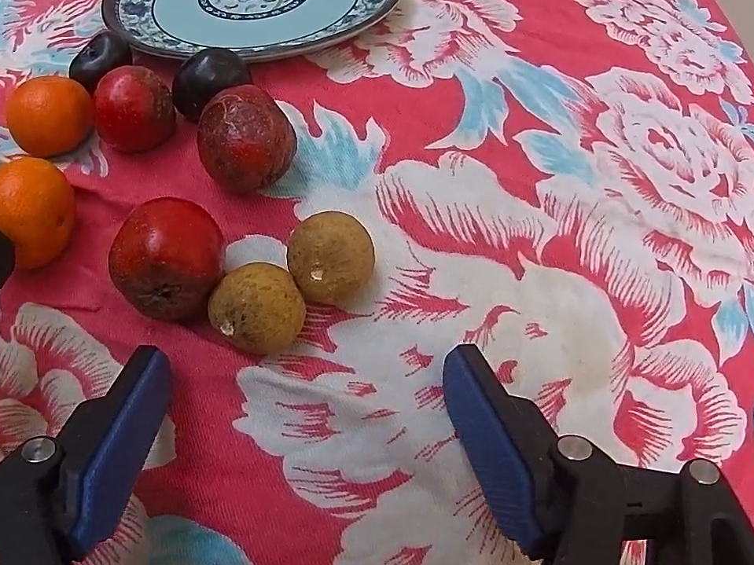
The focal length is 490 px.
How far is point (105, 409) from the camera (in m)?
0.087
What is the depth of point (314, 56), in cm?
19.5
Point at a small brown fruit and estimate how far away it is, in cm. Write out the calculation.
Pixel: (258, 310)
Edge pixels: (226, 275), (293, 342)
Apparent size = sqrt((293 - 226)^2 + (342 - 275)^2) = 95 px
True size: about 2.3 cm
Distance from the camera = focal length * true size / apparent size = 490 * 2.3 / 95 = 11.9 cm
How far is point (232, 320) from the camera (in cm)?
11.8
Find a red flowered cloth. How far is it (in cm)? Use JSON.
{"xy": [559, 150], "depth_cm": 16.4}
